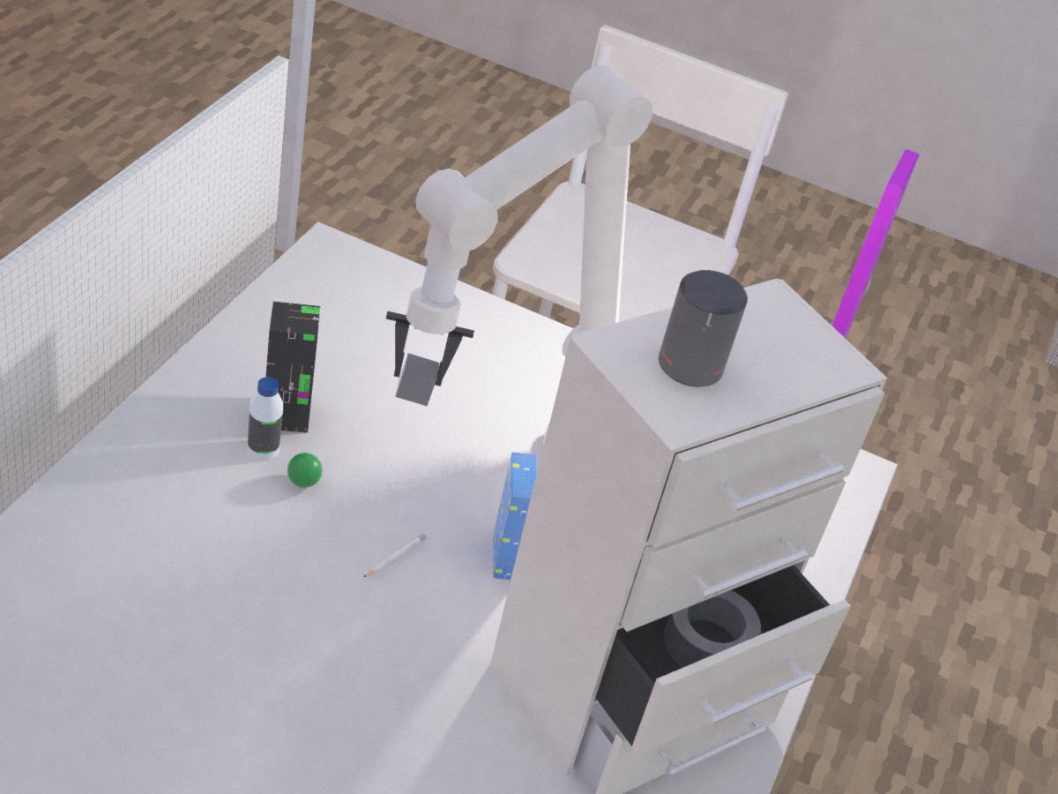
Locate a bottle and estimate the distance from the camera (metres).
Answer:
[264,421], 2.225 metres

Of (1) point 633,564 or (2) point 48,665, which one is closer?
(1) point 633,564

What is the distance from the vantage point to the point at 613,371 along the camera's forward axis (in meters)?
1.653

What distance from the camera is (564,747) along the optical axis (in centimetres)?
193.8

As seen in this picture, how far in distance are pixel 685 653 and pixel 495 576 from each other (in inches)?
14.75

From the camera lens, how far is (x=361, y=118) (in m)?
4.364

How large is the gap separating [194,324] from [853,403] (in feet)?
4.452

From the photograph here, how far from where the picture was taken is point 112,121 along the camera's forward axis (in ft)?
13.579

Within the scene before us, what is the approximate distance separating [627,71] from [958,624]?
1381 mm

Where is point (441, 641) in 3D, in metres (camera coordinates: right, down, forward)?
(-0.120, 0.335, 2.080)

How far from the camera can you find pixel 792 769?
290.6 cm

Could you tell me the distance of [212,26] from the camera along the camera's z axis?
4.604 meters

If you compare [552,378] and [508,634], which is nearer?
[508,634]

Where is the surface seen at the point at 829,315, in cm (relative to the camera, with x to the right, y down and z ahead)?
(79.8, -21.7, 403.6)

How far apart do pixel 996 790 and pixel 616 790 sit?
133.2 cm

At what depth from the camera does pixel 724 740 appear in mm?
2006

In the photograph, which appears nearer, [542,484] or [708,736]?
[542,484]

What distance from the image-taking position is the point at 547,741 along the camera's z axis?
1.974 meters

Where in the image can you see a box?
[294, 360]
